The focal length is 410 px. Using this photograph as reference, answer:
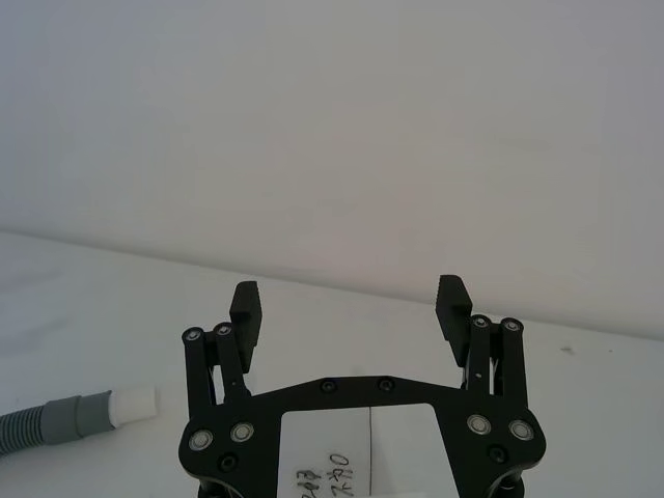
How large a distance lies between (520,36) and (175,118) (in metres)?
0.33

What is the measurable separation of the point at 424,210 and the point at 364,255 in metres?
0.09

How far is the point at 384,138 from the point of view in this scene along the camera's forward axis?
0.39 meters

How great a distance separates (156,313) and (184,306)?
28 millimetres

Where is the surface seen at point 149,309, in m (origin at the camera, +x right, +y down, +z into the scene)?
(-0.190, 0.063, 0.419)

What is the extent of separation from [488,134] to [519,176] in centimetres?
5.4

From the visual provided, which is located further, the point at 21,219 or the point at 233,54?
the point at 21,219

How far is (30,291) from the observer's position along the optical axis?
42.3 centimetres

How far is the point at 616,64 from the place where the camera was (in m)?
0.32

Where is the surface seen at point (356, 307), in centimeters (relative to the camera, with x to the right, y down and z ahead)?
(2.5, 6.5, 45.6)

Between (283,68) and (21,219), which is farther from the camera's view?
(21,219)

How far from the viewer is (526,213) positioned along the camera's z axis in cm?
41.2

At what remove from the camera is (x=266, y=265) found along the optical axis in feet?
1.62

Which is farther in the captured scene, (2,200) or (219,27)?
(2,200)

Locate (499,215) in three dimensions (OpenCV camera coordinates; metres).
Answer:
(0.170, -0.035, 0.418)

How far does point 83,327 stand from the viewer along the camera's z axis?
0.39m

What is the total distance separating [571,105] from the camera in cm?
34.9

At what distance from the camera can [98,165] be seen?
18.06 inches

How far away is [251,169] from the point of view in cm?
43.3

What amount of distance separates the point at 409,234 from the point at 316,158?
130mm

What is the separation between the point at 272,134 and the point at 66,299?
0.27m
